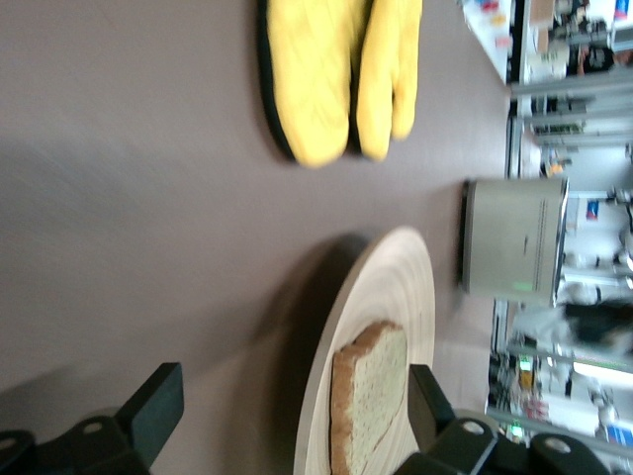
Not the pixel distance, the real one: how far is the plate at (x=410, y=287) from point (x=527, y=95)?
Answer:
I get 123.1 cm.
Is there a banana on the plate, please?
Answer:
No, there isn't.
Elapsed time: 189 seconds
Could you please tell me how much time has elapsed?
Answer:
The elapsed time is 189 seconds.
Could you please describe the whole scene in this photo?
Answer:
The view appears turned on its side and shows a smooth brownish-grey tabletop with a slice of bread on a pale round plate, a yellow and black mitt, and a silver toaster-like appliance. Black gripper fingers reach in from the bottom edge. Behind the table is a blurry, busy room with metal framing and various equipment.
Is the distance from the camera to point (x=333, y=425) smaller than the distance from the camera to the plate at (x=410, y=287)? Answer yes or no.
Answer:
yes
